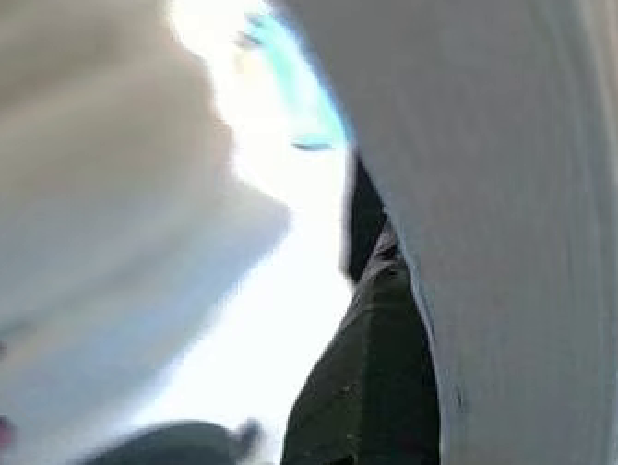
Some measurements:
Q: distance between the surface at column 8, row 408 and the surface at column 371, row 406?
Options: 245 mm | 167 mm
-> 167 mm
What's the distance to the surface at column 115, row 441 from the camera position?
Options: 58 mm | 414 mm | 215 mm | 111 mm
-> 215 mm
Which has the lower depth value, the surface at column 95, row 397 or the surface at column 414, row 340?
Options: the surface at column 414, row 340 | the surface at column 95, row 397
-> the surface at column 414, row 340
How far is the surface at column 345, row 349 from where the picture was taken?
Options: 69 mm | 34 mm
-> 69 mm
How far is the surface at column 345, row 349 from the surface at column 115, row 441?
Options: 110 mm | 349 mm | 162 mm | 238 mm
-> 162 mm
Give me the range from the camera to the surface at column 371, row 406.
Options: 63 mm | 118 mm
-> 63 mm
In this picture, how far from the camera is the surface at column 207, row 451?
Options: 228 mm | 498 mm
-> 228 mm
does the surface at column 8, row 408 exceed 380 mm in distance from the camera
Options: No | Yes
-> No
